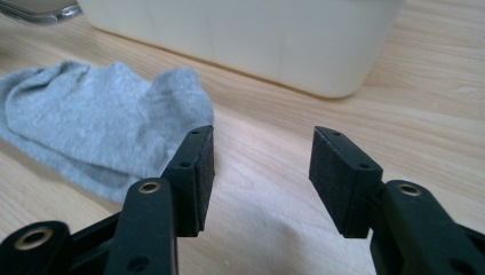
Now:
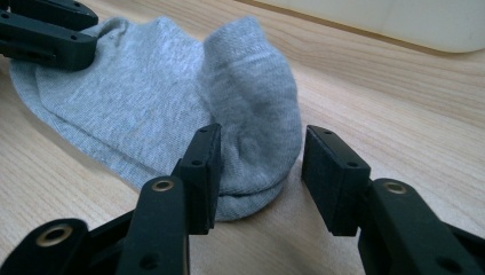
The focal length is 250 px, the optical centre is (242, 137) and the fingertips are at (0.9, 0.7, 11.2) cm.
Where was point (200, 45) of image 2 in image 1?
[146, 82]
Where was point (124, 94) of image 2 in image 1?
[79, 116]
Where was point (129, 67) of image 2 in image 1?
[86, 96]
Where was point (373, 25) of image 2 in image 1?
[273, 76]
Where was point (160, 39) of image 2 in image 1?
[114, 76]
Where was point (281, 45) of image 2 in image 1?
[207, 89]
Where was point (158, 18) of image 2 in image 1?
[114, 63]
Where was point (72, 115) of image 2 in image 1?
[34, 133]
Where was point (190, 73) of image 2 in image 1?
[134, 99]
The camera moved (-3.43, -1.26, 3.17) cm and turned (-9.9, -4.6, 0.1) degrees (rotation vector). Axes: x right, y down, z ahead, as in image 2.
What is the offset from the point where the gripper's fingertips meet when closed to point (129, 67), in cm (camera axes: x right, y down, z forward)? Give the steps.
Match in image 1: (86, 96)
Lens distortion: too large to triangulate
Estimated depth ≈ 13.6 cm
Right of the camera = (x - centre x) * depth / focal length = (129 - 242) * 13.6 / 250 = -6.1 cm
Down from the camera = (y - centre y) * depth / focal length = (67 - 137) * 13.6 / 250 = -3.8 cm
From the fingertips = (right, down, depth) - fingertips = (-6.1, -3.8, 13.6) - (0.9, 0.7, 11.2) = (-7.0, -4.5, 2.4) cm
Would closing now pinch that exact spot? no
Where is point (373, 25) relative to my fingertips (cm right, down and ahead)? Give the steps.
Match in image 1: (273, 76)
Lens distortion: small
Without the rotation = (273, 76) rotated by (9.9, 4.6, -0.1) degrees = (296, 26)
Disparity in x = 296 - 373 = -77 px
Pixels from centre = 296 - 242 = 54 px
Depth = (focal length * move right - pixels from centre * move ahead) / disparity = (250 * (-3.43) - 54 * 3.17) / (-77) = (-857.5 - 171.18) / (-77) = -1028.68 / (-77) = 13.4 cm
Right of the camera = (x - centre x) * depth / focal length = (373 - 242) * 13.4 / 250 = 7.0 cm
Down from the camera = (y - centre y) * depth / focal length = (25 - 137) * 13.4 / 250 = -6.0 cm
From the fingertips = (right, down, depth) - fingertips = (7.0, -6.0, 13.4) - (0.9, 0.7, 11.2) = (6.1, -6.7, 2.2) cm
Would closing now pinch that exact spot? no
